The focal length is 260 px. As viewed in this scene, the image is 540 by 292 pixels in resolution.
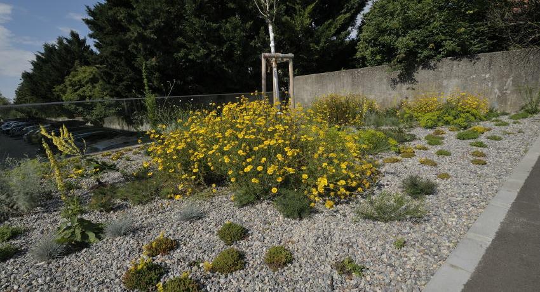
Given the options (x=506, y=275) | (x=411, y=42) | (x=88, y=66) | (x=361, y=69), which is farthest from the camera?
(x=88, y=66)

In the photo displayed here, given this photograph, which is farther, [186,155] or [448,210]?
[186,155]

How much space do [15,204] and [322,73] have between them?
10.0 meters

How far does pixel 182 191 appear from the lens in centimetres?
393

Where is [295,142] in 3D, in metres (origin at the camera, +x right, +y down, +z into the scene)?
(0.37, -0.05, 3.87)

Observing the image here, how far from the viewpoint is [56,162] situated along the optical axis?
290cm

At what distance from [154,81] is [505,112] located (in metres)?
12.4

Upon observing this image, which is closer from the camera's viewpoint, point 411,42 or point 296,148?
point 296,148

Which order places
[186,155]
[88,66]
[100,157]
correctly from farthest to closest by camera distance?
[88,66] → [100,157] → [186,155]

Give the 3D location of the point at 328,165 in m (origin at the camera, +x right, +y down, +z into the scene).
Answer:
(0.76, 0.26, 3.38)

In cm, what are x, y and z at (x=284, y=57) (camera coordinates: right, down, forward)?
(39, -230, 675)

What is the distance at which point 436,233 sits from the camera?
2643mm

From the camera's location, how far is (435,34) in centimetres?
823

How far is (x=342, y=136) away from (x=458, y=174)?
181 centimetres

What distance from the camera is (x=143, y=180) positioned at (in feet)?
13.7

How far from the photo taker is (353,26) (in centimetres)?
1325

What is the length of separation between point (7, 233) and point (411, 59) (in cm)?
1043

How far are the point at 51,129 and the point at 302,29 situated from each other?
34.0 ft

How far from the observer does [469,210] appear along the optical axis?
3.00 m

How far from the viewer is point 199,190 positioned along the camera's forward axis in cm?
390

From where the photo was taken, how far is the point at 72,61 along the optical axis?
75.3ft

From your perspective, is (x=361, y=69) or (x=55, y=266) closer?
(x=55, y=266)

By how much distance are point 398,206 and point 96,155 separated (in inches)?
260
